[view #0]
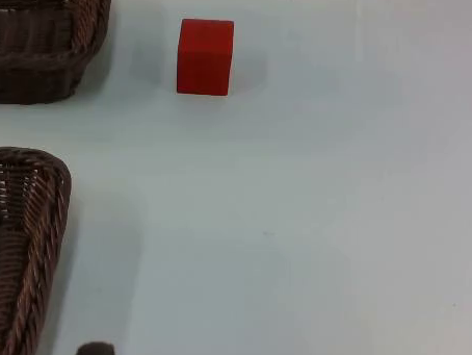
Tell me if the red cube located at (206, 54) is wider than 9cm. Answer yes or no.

no

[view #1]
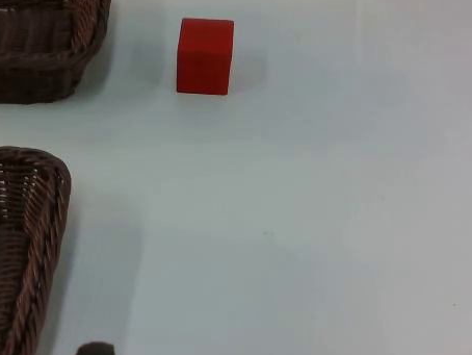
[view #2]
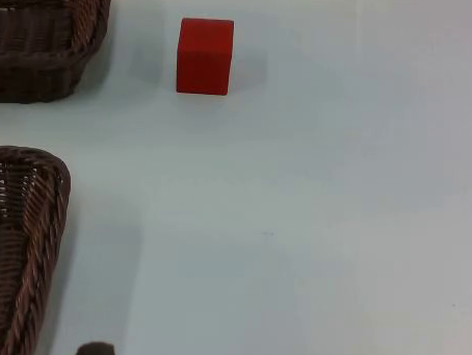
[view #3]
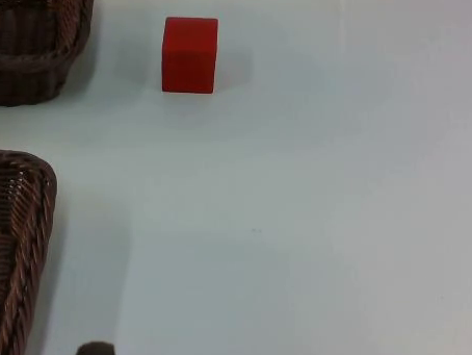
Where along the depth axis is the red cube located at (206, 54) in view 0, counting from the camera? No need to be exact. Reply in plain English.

Looking through the camera, the red cube located at (206, 54) in view 0 is about 56cm away.

